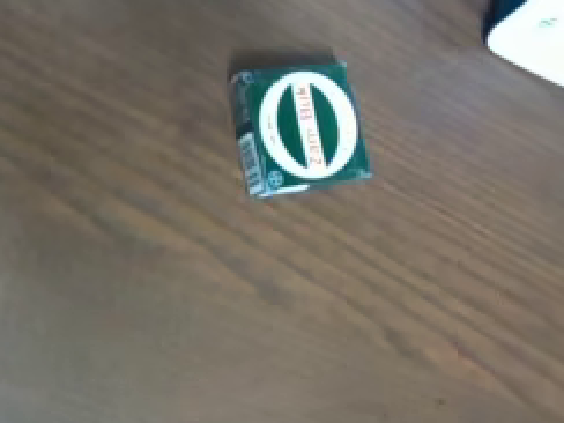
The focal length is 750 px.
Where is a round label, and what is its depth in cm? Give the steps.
Position in the image: (308, 116)
Edge pixels: (307, 72), (307, 179)
Size in pixels = 179 − 72 = 107 px
Real size ≈ 5.6 cm
Depth = focal length × real size ÷ size in pixels = 750 × 5.6 ÷ 107 = 39.3 cm
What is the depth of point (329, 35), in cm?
43.2
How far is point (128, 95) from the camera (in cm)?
38.9
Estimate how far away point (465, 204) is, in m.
0.45
